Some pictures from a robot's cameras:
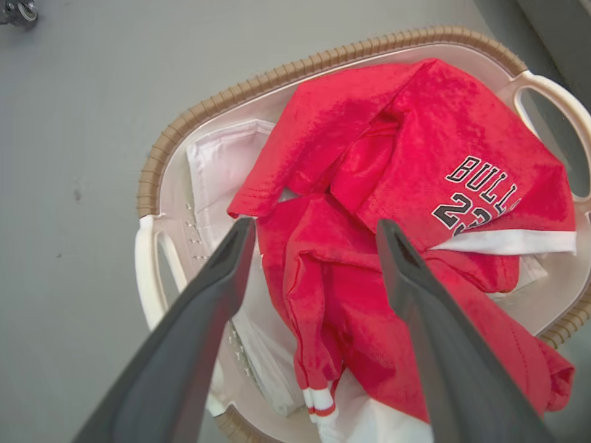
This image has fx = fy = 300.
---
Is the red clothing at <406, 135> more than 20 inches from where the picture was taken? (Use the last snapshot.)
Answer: nope
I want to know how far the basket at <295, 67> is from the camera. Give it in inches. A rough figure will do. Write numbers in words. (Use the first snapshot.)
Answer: eight inches
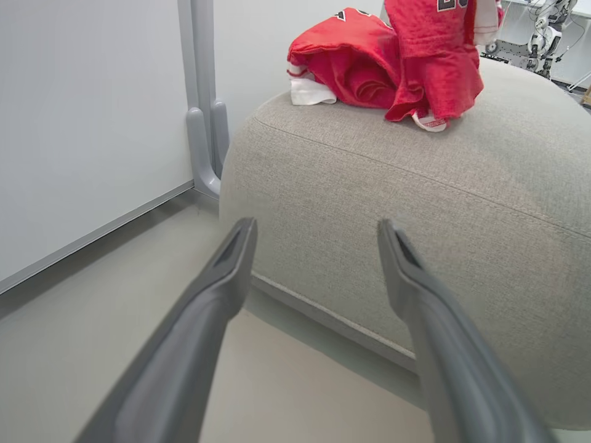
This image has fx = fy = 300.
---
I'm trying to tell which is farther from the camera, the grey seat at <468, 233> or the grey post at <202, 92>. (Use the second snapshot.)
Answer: the grey post
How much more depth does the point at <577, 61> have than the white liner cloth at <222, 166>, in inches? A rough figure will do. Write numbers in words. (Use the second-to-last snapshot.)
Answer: four inches
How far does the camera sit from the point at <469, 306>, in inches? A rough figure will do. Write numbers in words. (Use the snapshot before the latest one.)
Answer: seven inches
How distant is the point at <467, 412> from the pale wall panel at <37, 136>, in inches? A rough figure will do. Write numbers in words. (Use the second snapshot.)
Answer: twenty-one inches
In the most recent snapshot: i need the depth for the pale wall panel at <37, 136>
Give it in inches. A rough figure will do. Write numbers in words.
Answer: sixteen inches
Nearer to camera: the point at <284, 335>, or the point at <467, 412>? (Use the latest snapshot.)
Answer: the point at <467, 412>
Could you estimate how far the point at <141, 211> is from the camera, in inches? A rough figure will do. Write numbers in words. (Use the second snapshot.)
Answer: twenty-three inches
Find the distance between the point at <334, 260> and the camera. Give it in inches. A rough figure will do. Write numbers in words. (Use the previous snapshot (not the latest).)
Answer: seven inches
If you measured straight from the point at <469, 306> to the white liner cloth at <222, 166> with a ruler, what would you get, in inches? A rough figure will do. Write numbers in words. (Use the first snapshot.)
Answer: seven inches
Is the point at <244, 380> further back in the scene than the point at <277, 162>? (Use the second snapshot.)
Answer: yep
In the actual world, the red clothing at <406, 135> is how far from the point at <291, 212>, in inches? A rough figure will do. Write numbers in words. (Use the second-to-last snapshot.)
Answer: four inches
